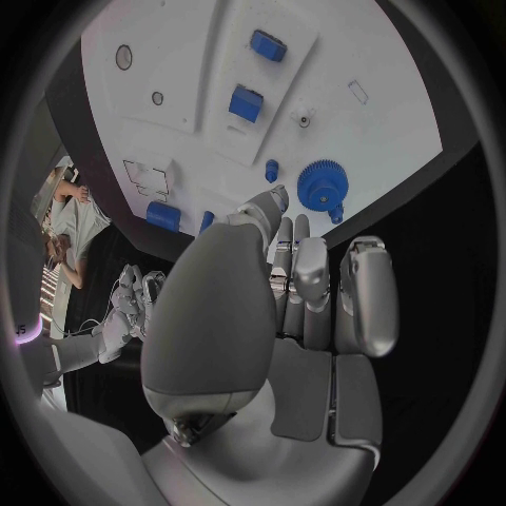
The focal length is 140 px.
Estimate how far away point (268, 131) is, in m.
0.114
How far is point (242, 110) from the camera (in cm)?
8.1
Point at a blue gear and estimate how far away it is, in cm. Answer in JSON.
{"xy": [323, 187], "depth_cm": 13.1}
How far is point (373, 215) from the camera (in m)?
0.164
